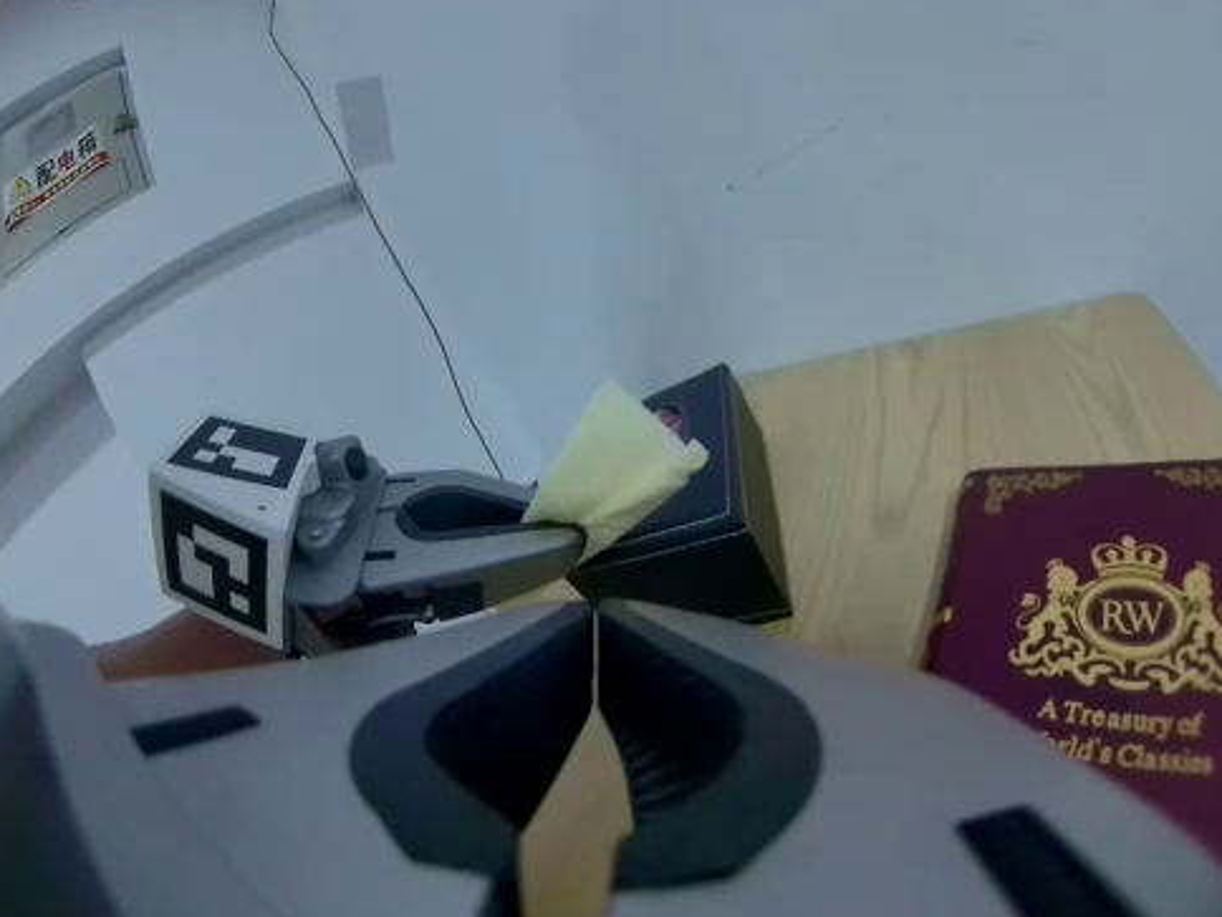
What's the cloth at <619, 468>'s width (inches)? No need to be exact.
2 inches.
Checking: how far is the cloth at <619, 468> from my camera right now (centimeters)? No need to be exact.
18 centimeters.
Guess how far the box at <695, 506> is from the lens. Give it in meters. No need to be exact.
0.21 meters.
